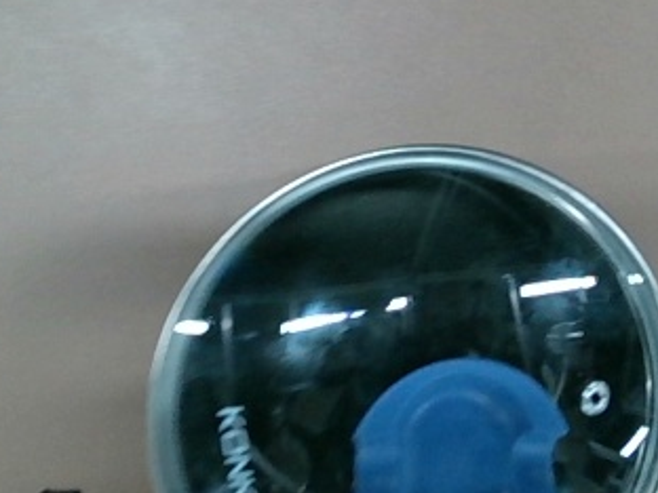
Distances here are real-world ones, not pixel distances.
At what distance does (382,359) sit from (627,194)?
15.0 centimetres

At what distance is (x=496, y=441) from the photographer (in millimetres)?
211

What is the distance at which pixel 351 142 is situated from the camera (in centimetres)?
33.3

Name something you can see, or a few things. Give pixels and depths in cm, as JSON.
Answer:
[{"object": "knob", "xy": [458, 470], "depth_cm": 21.1}]

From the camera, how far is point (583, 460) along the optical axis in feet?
0.753

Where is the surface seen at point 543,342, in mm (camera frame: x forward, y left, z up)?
(261, -69, -31)

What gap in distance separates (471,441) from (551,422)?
0.071ft

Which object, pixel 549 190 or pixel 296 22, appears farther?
pixel 296 22

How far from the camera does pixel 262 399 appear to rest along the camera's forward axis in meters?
0.263

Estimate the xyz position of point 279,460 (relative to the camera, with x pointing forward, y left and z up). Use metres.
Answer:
(0.266, 0.015, -0.068)

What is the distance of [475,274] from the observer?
265 millimetres

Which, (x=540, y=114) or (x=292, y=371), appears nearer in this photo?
(x=292, y=371)

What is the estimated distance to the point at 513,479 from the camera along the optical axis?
0.694 feet

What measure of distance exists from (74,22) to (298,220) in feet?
0.444

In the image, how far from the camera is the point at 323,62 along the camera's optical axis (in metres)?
0.329

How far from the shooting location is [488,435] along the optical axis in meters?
0.211

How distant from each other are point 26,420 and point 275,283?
142 millimetres
